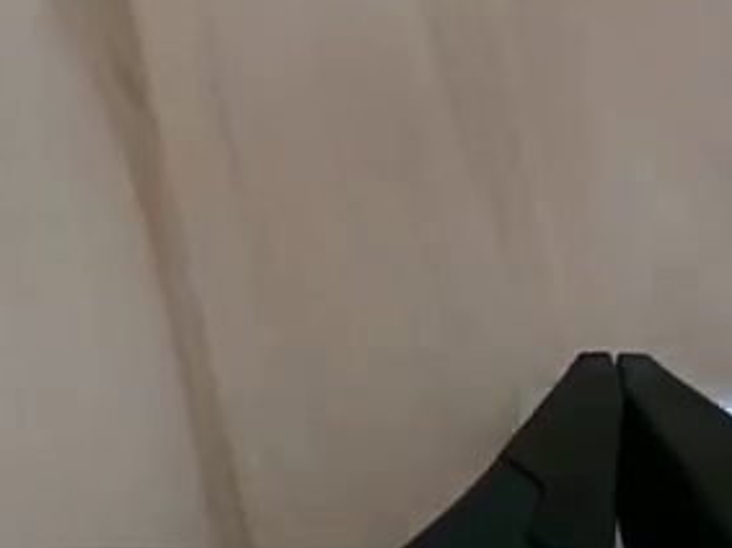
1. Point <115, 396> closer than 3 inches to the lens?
No
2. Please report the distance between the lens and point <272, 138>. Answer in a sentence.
Seen from the camera, point <272, 138> lies at a depth of 5.7 inches.
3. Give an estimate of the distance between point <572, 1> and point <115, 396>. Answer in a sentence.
The actual distance between point <572, 1> and point <115, 396> is close to 3.9 inches.
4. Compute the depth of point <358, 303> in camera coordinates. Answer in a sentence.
Point <358, 303> has a depth from the camera of 5.4 inches.
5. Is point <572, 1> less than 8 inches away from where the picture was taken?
Yes
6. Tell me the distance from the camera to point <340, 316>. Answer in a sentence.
The photo places point <340, 316> at a depth of 5.4 inches.
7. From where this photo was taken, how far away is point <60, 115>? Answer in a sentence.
Point <60, 115> has a depth from the camera of 6.0 inches.
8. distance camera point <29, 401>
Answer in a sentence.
Point <29, 401> sits 5.6 inches from the camera.
